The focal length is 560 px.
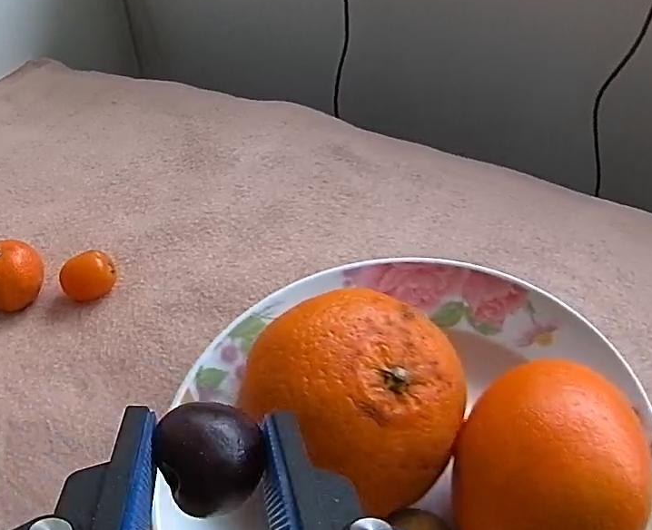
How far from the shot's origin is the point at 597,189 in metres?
0.440

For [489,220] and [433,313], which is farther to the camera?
[489,220]

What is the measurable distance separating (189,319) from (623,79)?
1.195ft

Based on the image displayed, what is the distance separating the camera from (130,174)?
329 mm

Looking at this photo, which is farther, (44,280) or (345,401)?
(44,280)

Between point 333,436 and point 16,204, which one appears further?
point 16,204

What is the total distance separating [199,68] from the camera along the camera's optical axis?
0.568 meters

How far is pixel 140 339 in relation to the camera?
0.240 metres

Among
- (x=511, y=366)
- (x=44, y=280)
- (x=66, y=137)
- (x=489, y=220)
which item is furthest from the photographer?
(x=66, y=137)

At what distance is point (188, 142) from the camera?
0.349 meters

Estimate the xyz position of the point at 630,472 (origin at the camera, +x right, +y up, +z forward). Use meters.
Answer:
(0.086, -0.053, 0.128)

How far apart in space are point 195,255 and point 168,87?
0.190m

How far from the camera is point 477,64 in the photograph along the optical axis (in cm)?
42.5

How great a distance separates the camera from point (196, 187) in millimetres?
315

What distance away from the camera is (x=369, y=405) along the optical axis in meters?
0.151

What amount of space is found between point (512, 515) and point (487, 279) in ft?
0.364

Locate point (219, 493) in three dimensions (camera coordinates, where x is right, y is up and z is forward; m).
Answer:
(-0.020, -0.047, 0.106)

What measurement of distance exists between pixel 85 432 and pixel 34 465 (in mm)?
26

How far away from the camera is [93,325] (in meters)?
0.246

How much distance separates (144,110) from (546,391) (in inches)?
13.29

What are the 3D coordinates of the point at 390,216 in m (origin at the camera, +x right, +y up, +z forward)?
(0.035, 0.026, 0.297)

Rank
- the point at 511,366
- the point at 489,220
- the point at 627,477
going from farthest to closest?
1. the point at 489,220
2. the point at 511,366
3. the point at 627,477

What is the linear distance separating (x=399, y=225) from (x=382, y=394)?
0.152 metres
